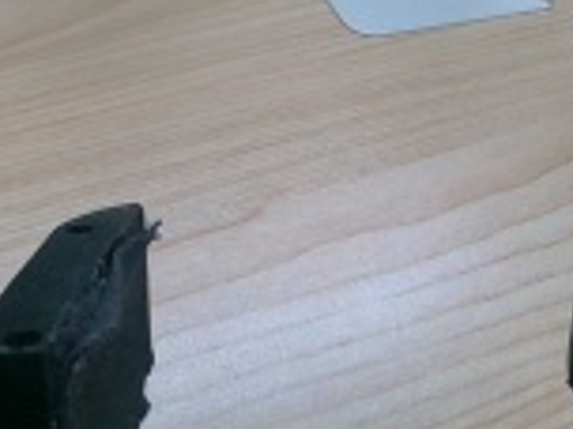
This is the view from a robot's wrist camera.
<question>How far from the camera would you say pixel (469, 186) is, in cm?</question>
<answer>Depth: 23.8 cm.</answer>
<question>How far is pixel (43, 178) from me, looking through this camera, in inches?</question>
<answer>The camera is 8.2 in from pixel (43, 178).</answer>
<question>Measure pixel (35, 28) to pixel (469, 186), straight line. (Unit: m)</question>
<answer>About 0.135 m.</answer>
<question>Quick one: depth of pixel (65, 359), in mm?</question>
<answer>Pixel (65, 359) sits about 71 mm away.</answer>
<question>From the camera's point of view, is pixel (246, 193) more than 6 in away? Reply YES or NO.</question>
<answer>YES.</answer>
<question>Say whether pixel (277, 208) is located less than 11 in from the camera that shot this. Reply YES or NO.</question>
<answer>YES.</answer>
